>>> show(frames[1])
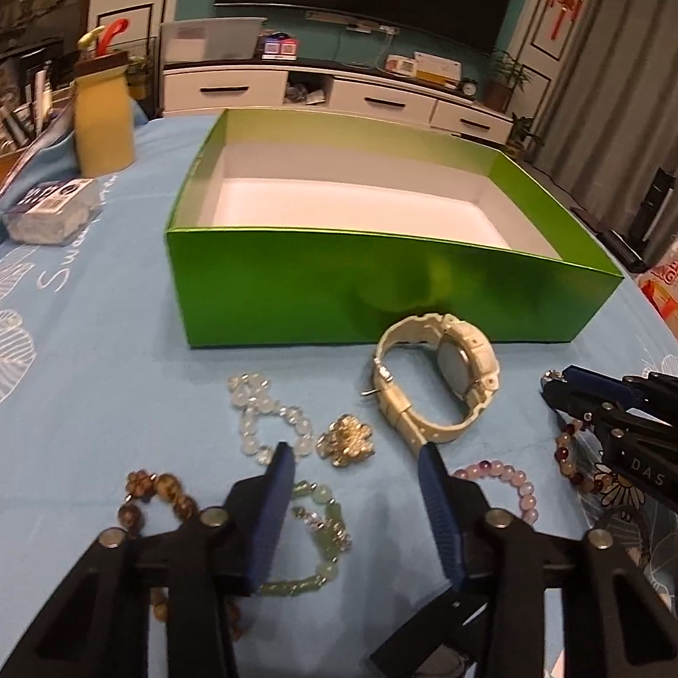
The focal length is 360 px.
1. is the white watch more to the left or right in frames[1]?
right
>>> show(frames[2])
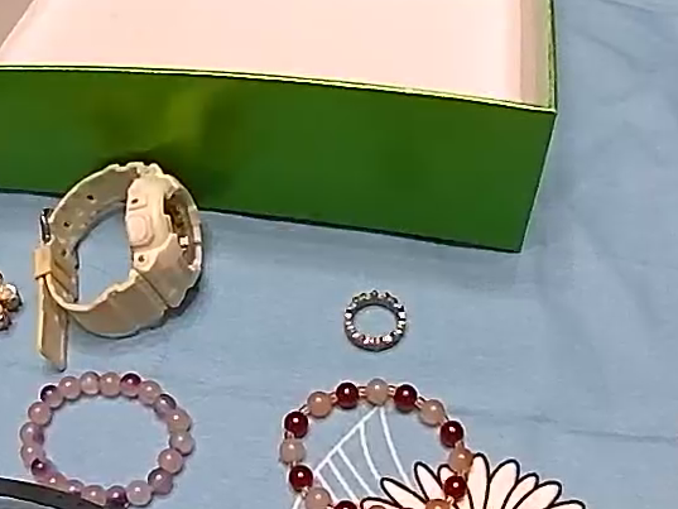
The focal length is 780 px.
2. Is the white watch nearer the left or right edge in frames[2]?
left
